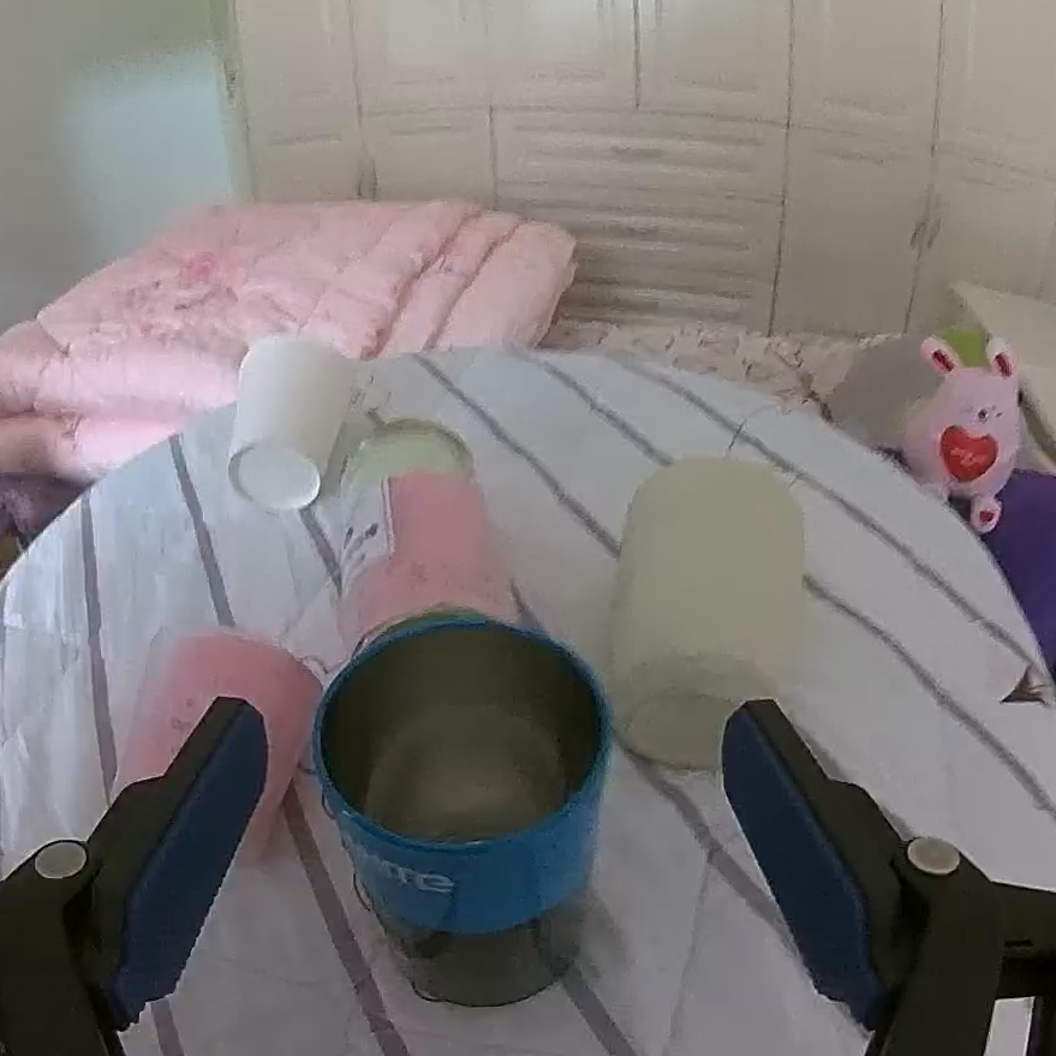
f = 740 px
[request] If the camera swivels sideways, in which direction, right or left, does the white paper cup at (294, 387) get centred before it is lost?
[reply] left
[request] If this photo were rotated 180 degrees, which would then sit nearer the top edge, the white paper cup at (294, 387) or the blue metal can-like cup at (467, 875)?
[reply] the blue metal can-like cup
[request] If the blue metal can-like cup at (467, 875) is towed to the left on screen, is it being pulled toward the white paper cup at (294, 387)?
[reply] yes
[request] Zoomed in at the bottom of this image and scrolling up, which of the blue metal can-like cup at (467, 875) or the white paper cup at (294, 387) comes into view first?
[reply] the blue metal can-like cup
